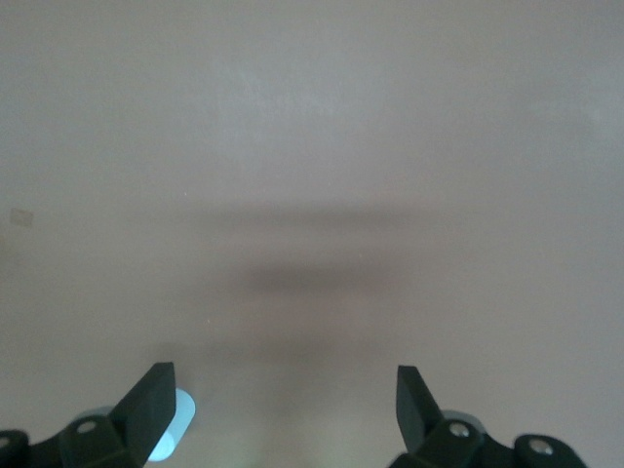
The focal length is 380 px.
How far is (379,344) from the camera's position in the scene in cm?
60.9

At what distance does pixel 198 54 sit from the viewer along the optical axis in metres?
0.50

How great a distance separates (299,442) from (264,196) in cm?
42.5

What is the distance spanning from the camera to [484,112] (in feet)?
1.77

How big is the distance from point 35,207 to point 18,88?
6.30 inches

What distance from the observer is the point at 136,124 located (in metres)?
0.52

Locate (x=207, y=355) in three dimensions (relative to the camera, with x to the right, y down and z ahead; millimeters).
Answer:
(-171, 191, 598)

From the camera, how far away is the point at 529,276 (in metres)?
0.60

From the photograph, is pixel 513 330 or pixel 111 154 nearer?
pixel 111 154

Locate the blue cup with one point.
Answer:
[168,431]

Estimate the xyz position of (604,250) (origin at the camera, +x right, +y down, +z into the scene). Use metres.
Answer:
(0.463, 0.023, 0.595)

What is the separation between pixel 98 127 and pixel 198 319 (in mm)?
310

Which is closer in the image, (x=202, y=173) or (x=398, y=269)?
(x=202, y=173)

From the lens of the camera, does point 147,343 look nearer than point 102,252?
No

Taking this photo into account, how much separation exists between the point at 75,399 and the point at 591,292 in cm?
85.5

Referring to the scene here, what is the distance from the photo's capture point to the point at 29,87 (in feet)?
1.64

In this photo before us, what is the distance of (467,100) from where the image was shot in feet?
1.75

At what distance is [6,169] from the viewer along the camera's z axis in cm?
52.0
